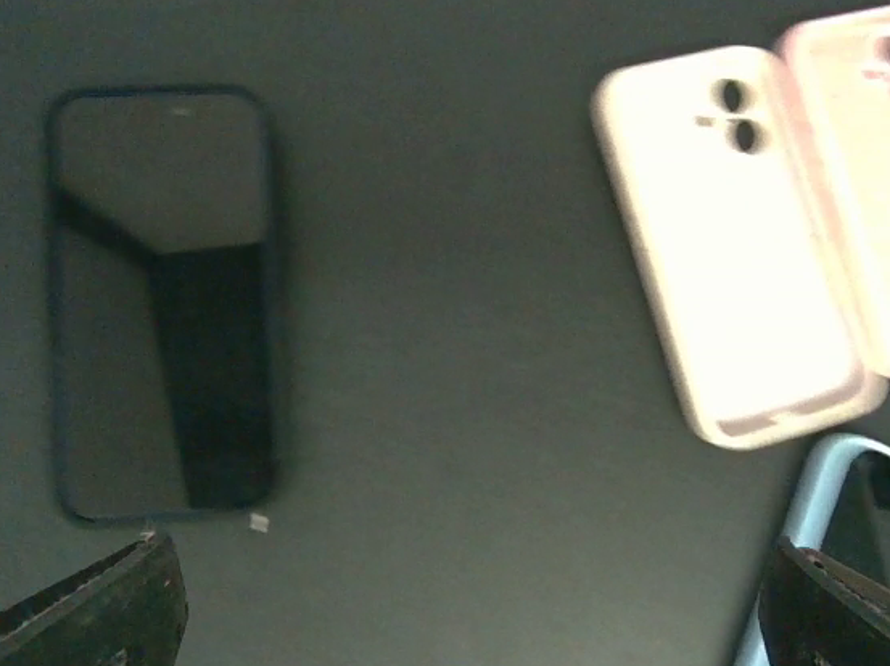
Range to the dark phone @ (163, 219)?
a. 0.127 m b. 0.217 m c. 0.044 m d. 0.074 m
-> b
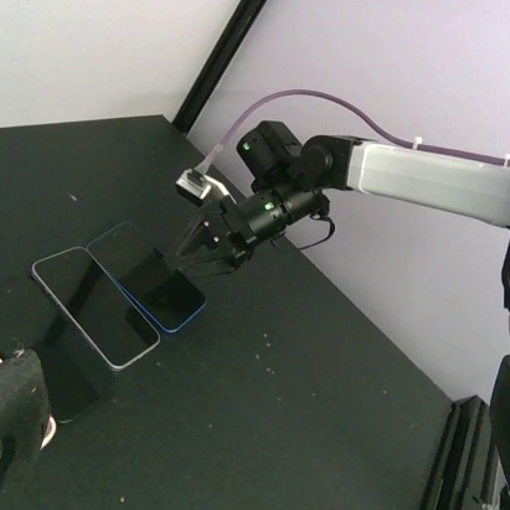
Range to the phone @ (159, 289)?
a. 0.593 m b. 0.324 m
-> a
